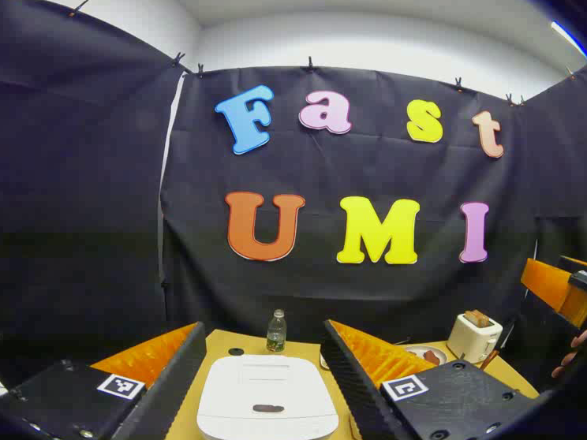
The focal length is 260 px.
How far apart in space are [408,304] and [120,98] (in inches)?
56.72

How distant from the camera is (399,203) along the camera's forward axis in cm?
92.6

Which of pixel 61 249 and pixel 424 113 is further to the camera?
pixel 424 113

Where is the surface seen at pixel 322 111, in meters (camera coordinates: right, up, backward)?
(0.125, 0.503, -0.942)

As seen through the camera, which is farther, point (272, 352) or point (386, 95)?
point (386, 95)

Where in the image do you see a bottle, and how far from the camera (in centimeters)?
(275,330), 67.8 centimeters

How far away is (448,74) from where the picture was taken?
38.78 inches

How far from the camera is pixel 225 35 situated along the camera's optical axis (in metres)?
1.003

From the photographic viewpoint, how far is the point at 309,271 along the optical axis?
93.9 centimetres

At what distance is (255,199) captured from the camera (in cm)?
95.5

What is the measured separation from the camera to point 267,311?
932 millimetres

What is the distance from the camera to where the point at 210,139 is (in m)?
0.965

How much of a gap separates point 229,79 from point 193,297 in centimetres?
110.4

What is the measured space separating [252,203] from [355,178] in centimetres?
41.1

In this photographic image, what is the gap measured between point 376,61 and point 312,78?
385 millimetres

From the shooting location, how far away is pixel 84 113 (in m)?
0.536

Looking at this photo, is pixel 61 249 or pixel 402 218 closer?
pixel 61 249

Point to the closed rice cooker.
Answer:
(267, 407)

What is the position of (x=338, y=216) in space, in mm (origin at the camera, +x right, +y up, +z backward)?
(170, 15, -944)
